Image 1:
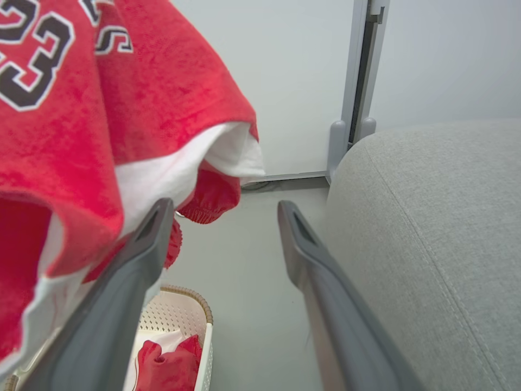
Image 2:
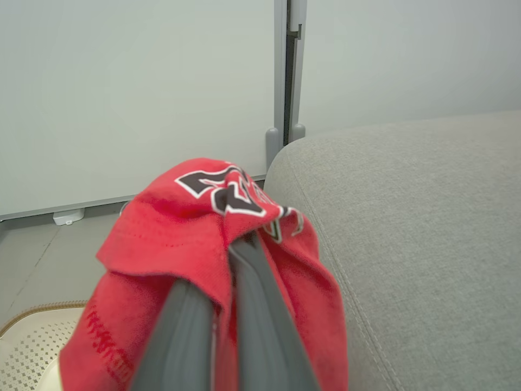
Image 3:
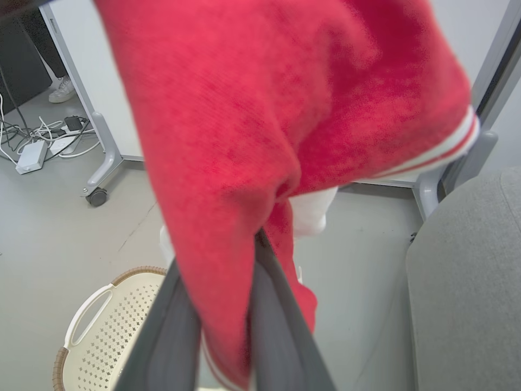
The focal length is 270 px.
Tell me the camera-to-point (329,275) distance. 63.7cm
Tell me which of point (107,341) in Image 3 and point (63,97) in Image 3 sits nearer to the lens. Point (107,341) in Image 3
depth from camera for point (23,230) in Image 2 80.2cm
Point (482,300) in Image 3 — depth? 29.8cm
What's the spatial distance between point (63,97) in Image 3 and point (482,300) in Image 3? 207.7cm
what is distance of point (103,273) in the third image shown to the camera 63.0cm
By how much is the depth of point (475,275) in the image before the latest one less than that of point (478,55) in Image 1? 42.1cm
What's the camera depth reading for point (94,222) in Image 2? 83.5cm
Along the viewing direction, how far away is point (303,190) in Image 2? 39.6cm
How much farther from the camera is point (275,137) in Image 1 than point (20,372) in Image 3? 31.6cm
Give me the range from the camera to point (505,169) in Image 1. 32.8cm
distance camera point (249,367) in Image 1 49.7cm
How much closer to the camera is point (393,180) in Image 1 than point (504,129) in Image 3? 24.5cm
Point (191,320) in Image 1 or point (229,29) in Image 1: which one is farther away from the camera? Point (229,29) in Image 1
